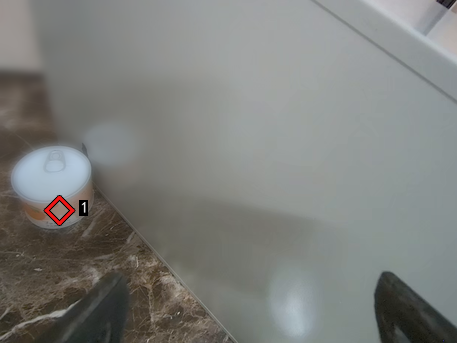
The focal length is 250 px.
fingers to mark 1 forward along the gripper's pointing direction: 7 in.
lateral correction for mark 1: Left.
